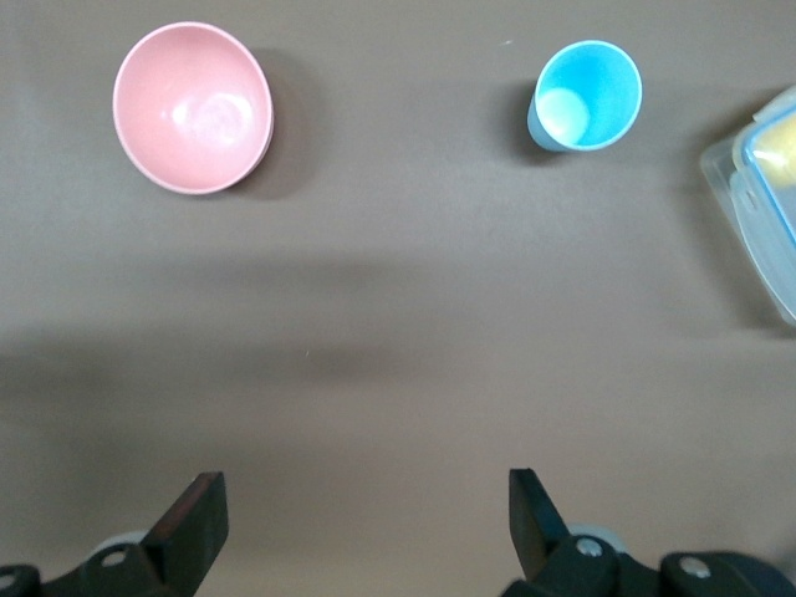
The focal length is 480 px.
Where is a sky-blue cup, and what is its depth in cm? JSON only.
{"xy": [585, 108], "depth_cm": 41.8}
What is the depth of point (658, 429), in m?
0.471
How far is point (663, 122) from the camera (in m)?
0.422
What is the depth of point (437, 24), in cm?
42.0
